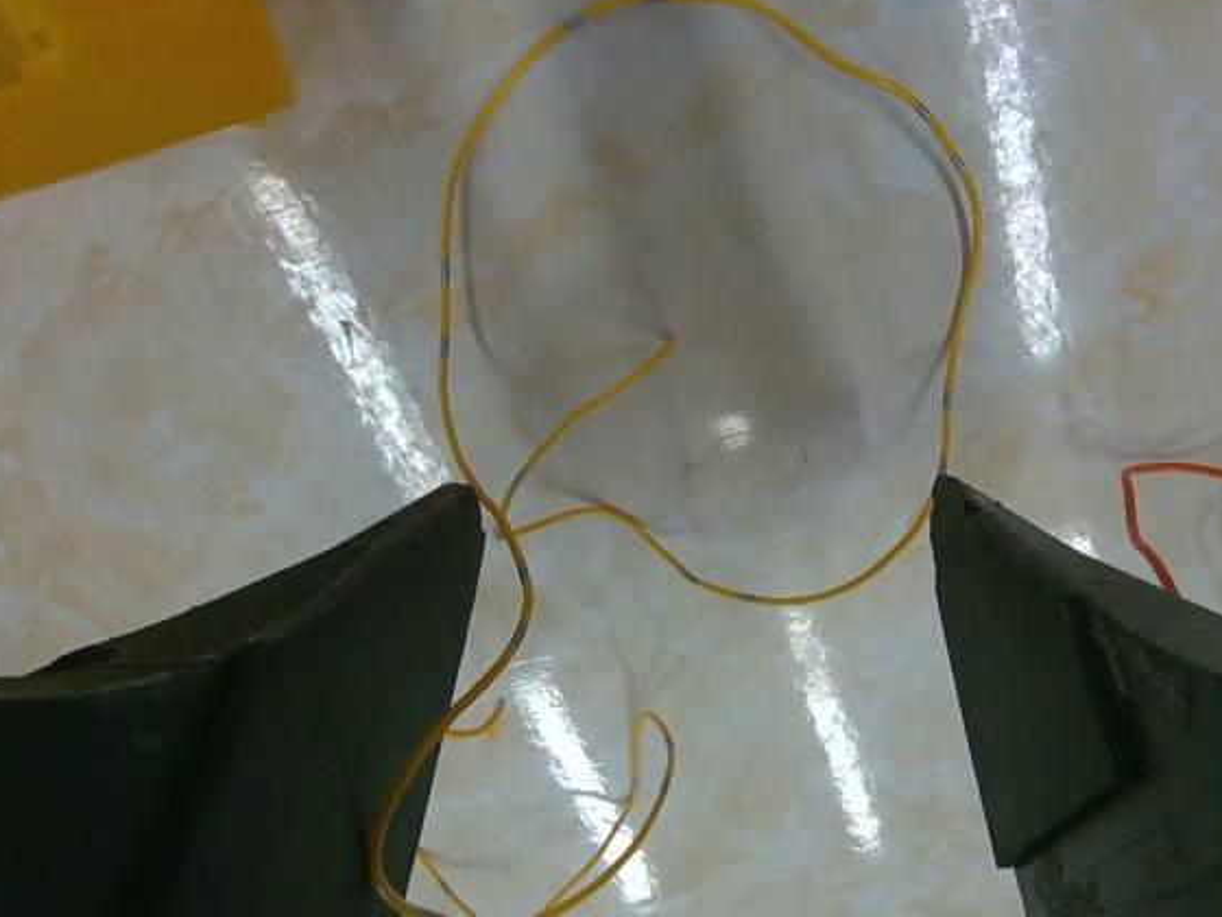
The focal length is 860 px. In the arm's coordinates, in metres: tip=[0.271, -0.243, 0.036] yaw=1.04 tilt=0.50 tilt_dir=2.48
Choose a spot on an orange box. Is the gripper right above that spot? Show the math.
Orange box: at (129, 33)
Going straight down, the gripper lands at: (694, 447)
Offset right in the image ≈ -0.069 m
Offset up in the image ≈ 0.076 m
Image right, in the arm's axes = (cos(yaw), sin(yaw)) = (cos(1.04), sin(1.04)) = (0.506, 0.862)
Image up, in the arm's axes = (-sin(yaw), cos(yaw)) = (-0.862, 0.506)
Move = offset right · image right + offset up · image up = -0.069 · (0.506, 0.862) + 0.076 · (-0.862, 0.506) = (-0.100, -0.021) m
Target = tip + move = (0.271, -0.243) + (-0.100, -0.021) = (0.171, -0.264) m
Distance to move = √((-0.100)² + (-0.021)²) = 0.102 m
Lined up (within 0.02 m)? 0.102 ≥ 0.02, so no
